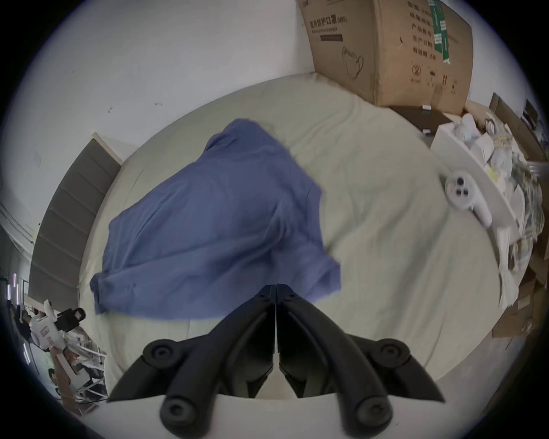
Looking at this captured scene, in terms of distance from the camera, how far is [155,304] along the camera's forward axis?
0.705 feet

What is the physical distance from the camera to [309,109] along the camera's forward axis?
0.374 metres

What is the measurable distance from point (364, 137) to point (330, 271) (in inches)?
10.90

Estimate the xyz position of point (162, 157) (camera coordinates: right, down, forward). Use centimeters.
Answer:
(-42.7, -24.0, 49.5)

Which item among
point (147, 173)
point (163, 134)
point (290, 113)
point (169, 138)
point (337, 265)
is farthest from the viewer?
point (163, 134)

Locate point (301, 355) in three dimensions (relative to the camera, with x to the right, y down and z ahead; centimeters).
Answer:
(1.4, 6.8, 6.2)

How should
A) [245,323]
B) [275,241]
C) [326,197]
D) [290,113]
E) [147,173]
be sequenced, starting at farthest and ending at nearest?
[147,173] > [290,113] > [326,197] > [275,241] > [245,323]

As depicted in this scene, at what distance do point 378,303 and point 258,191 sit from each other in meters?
0.224

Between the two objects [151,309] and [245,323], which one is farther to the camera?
[151,309]

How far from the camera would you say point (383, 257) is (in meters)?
0.167

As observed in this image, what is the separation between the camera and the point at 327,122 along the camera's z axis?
32.5 centimetres

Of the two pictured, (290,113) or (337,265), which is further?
(290,113)

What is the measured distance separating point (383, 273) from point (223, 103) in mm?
828

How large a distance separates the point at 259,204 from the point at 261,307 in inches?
6.77

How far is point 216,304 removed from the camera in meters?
0.194

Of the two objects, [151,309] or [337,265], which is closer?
[337,265]

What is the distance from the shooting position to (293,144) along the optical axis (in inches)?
12.05

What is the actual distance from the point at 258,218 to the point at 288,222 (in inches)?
1.70

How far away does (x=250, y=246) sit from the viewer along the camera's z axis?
0.209m

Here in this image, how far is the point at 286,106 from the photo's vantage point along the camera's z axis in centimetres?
41.5

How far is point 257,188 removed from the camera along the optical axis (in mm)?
248

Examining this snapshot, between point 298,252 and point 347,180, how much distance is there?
0.139m

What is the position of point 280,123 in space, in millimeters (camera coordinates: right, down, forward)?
(16, -243, 364)
